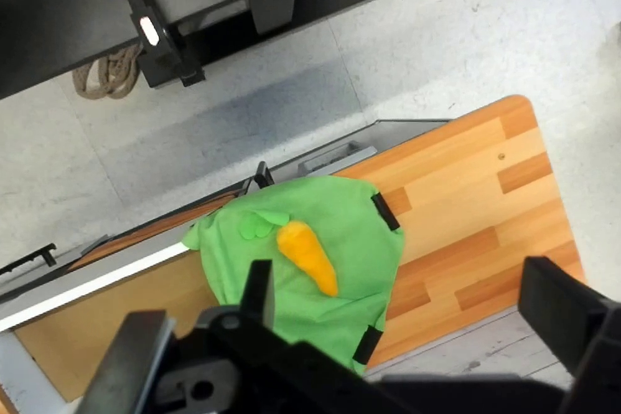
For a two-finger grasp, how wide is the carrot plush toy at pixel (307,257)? 36 millimetres
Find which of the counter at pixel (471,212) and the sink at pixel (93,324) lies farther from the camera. The sink
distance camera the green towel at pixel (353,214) 541 millimetres
